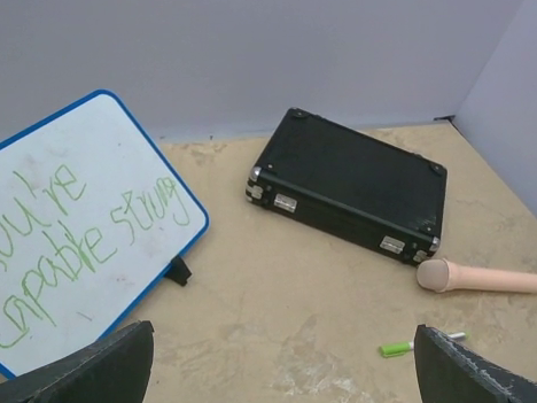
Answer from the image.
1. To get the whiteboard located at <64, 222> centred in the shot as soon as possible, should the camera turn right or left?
Left.
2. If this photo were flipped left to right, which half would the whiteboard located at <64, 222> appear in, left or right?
Right.
